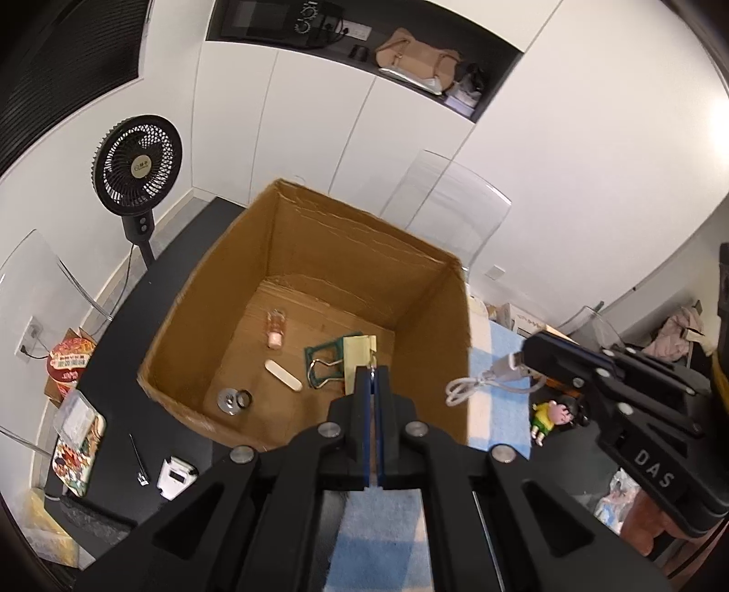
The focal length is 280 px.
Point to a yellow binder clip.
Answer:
[360,362]

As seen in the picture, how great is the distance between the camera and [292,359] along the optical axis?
0.418 m

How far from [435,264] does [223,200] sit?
19.21 inches

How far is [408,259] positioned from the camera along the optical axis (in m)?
0.397

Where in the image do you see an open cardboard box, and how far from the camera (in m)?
(433,328), 0.375 m

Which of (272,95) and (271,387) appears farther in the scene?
(272,95)

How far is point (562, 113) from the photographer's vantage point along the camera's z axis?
2.332 feet

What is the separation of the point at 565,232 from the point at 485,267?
0.499m

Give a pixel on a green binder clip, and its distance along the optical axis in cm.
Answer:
(324,360), 43.5 cm

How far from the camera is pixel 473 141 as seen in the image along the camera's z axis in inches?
37.06

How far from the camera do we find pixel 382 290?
1.502 feet

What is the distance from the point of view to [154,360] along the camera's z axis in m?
0.164

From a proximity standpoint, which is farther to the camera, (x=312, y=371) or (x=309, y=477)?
(x=312, y=371)

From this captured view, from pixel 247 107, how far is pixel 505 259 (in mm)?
1504

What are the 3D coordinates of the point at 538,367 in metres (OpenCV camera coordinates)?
(0.088, 0.034, 0.124)

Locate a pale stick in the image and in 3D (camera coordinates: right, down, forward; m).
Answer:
(283, 375), at (-0.129, 0.108, 0.388)

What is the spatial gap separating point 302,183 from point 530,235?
1.166m

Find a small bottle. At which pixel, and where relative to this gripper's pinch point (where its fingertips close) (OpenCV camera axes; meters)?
(276, 330), offset (-0.144, 0.010, 0.280)

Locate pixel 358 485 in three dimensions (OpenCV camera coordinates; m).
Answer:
(-0.004, 0.053, 0.068)

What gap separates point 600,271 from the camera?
1.244 m

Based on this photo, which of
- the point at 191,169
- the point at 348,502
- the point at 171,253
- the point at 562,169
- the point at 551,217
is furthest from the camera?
the point at 191,169

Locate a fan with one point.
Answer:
(137, 169)

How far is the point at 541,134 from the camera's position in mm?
820
